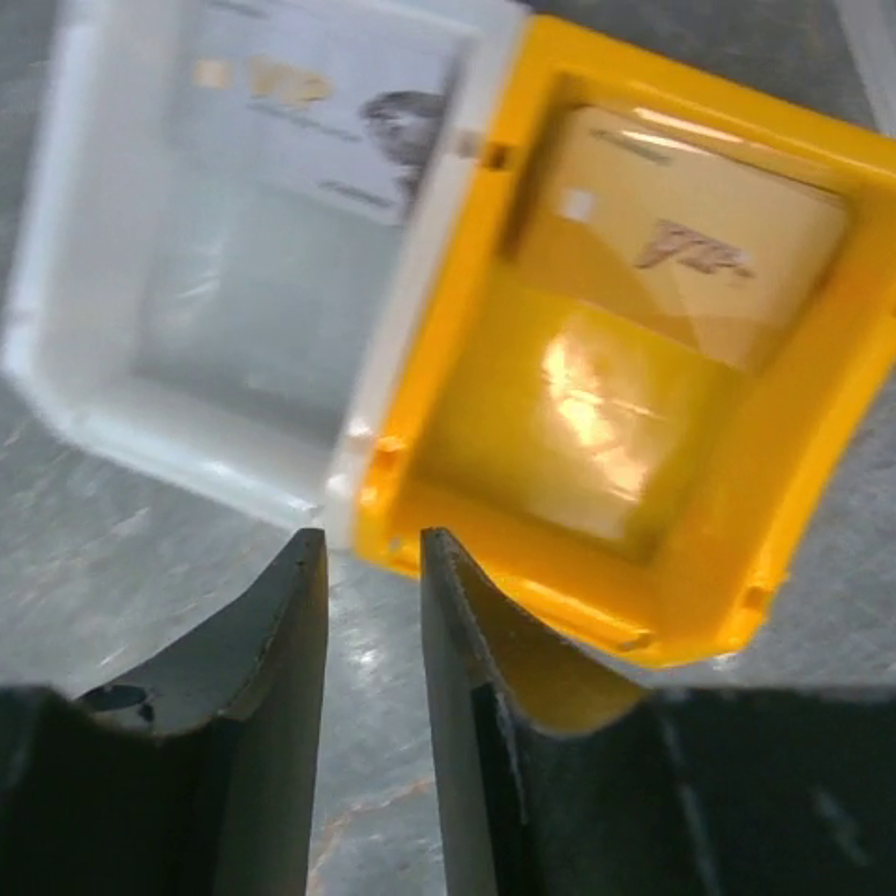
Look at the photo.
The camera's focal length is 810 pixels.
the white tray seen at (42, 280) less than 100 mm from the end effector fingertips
No
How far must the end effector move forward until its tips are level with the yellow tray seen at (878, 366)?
66 mm
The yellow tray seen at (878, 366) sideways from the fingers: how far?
Right: 129 mm
